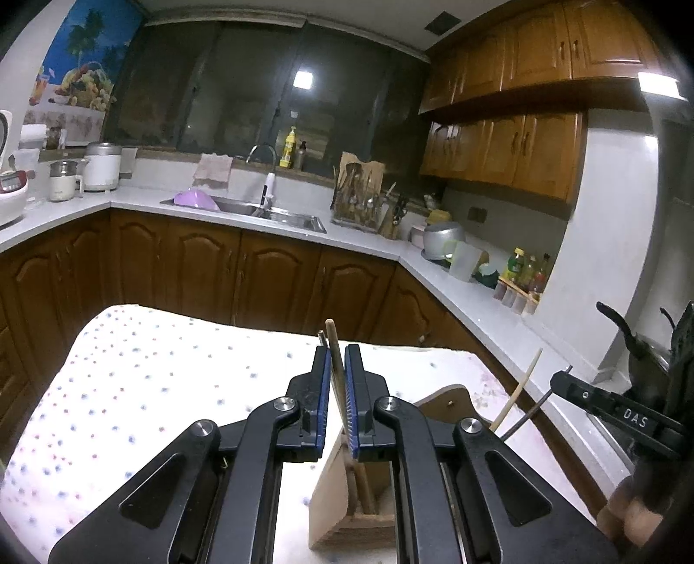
Measured from the camera, the closer of the white counter at pixel (469, 313) and the wooden utensil holder at pixel (347, 508) is the wooden utensil holder.
When the cloth-covered table at pixel (152, 390) and the spot at (241, 287) are compared by camera distance, the farther is the spot at (241, 287).
The distance from the camera to the utensil rack at pixel (359, 203) is 1.479 m.
